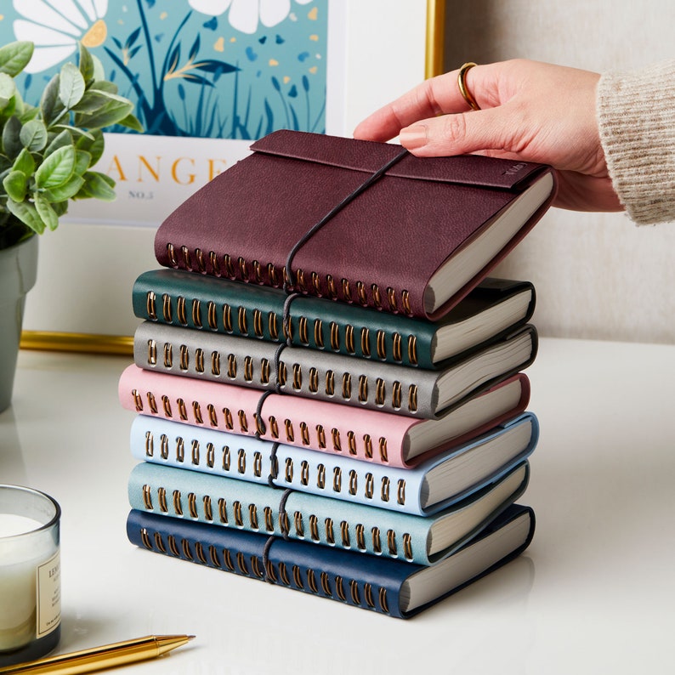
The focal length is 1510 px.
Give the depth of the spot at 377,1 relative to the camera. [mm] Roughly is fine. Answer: 943 mm.
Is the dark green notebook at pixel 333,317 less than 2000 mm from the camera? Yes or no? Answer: Yes.
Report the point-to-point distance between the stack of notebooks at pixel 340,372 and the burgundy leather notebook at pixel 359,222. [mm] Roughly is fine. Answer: 67 mm.
